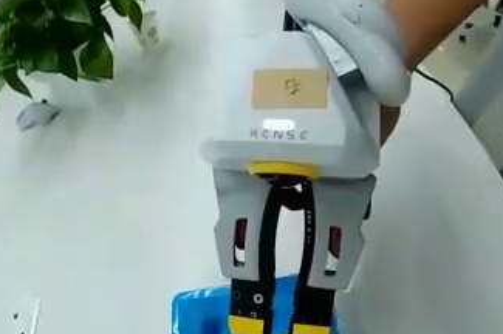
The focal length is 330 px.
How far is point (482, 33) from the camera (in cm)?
201.1
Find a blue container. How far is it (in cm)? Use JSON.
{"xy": [198, 311], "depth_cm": 25.6}
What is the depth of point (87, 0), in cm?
35.8
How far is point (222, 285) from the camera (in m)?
0.298
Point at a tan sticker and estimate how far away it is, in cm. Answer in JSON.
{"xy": [302, 87], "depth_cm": 10.4}
